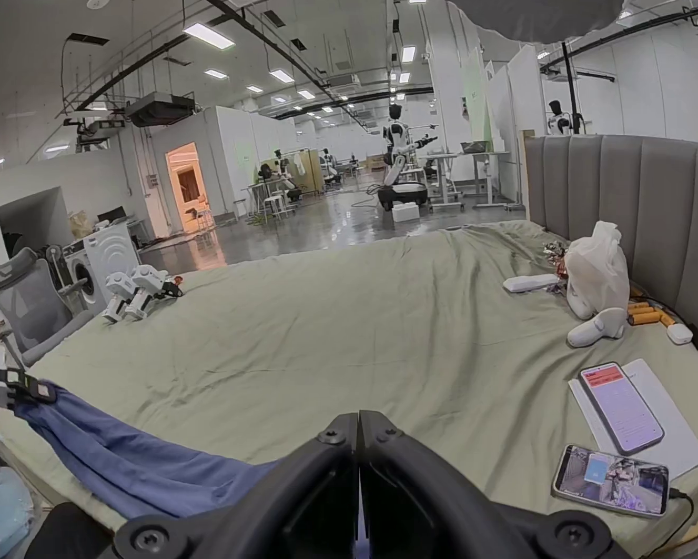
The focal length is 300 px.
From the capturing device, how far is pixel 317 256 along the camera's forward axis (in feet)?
3.841

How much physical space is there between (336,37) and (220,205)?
5.377m

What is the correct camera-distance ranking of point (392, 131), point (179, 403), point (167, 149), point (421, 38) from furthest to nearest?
point (167, 149)
point (421, 38)
point (392, 131)
point (179, 403)

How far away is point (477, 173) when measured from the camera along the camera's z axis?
4.280 metres

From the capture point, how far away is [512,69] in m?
2.394

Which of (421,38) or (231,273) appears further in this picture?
(421,38)

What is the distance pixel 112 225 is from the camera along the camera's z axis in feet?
7.604

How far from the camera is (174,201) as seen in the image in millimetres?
6837

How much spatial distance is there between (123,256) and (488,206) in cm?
429.5

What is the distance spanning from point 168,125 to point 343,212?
5599 millimetres

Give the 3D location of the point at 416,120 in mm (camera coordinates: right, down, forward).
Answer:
(1624, -3934, 6621)

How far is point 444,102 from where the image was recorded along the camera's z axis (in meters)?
4.978

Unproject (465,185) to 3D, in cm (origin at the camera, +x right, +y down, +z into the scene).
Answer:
(207.7, -169.6, 493.0)

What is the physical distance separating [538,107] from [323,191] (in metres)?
5.811

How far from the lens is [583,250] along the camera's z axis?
1.521 ft

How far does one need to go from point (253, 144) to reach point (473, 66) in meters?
5.961

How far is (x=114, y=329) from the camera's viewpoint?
896 mm

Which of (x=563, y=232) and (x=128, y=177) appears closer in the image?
(x=563, y=232)

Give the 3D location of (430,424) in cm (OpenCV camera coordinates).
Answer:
(10.7, 19.4, 35.9)

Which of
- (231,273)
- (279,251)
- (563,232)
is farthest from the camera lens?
(279,251)

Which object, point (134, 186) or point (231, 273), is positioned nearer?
point (231, 273)

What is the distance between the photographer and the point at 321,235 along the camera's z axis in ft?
12.305

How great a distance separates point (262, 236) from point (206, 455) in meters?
4.463
